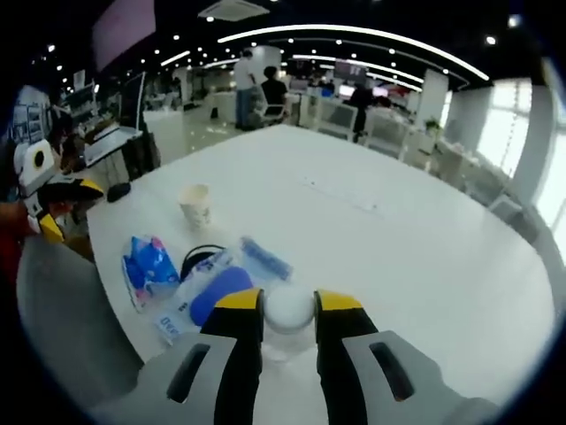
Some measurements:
nearest pick (the surface at (344,94), the paper cup at pixel (195,204)): the paper cup at pixel (195,204)
nearest pick (the surface at (204,220), the blue pouch at pixel (147,264)): the blue pouch at pixel (147,264)
nearest pick (the surface at (342,85), the white worktop at pixel (424,256)): the white worktop at pixel (424,256)
